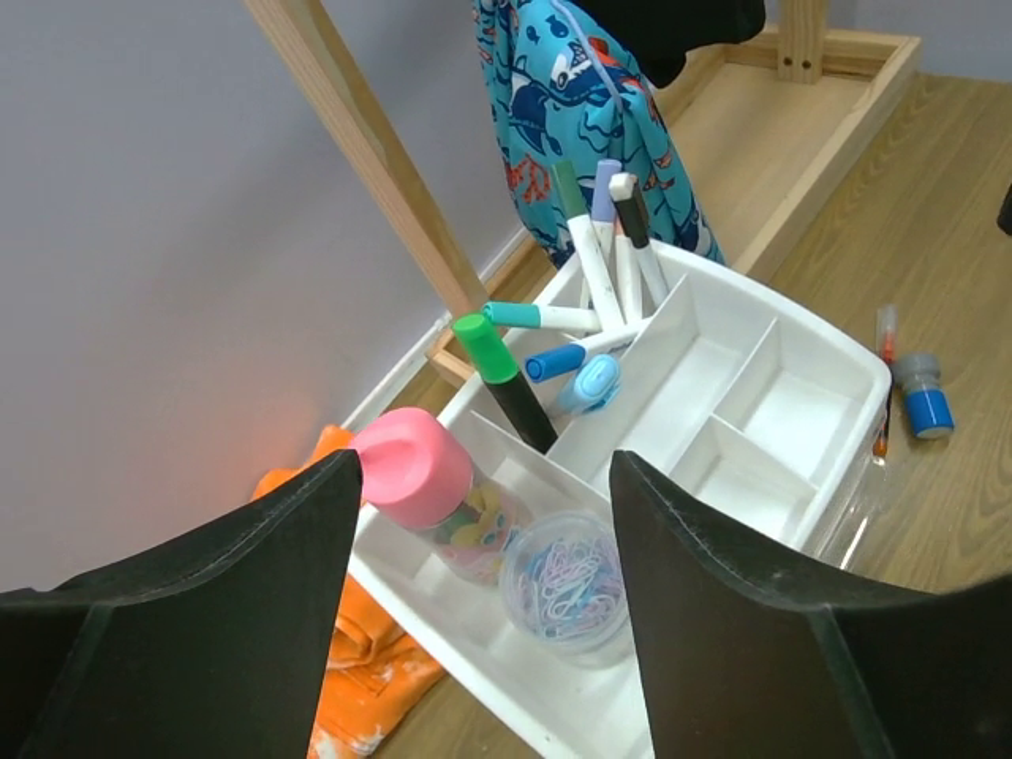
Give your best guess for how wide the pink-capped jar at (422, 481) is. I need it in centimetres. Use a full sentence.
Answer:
To fit around the pink-capped jar at (422, 481), the fingers should spread 3.7 centimetres.
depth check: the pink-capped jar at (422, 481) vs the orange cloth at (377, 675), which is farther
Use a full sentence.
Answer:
Of the pair the pink-capped jar at (422, 481) and the orange cloth at (377, 675), the one farther out is the orange cloth.
